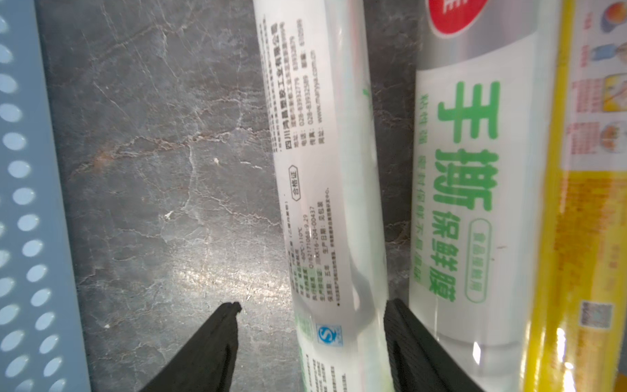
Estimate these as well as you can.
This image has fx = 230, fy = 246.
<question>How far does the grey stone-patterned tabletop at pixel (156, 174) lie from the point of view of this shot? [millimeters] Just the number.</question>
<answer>146</answer>
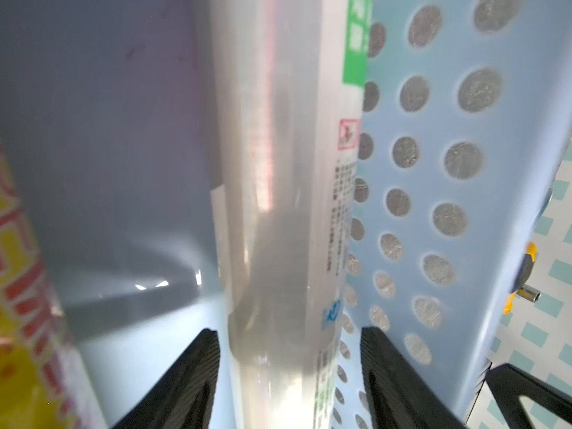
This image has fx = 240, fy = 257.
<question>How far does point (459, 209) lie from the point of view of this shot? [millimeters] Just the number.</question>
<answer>64</answer>
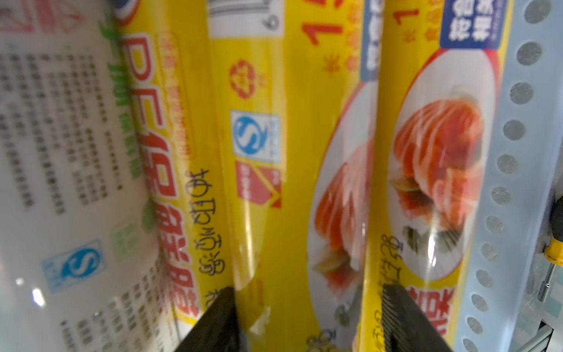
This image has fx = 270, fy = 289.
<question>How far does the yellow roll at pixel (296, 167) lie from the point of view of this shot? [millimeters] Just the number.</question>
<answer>57</answer>
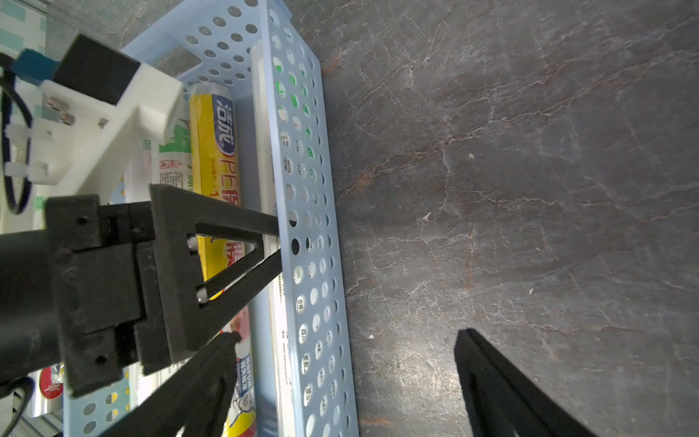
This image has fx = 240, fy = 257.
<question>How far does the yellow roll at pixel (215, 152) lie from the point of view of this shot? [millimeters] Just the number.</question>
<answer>221</answer>
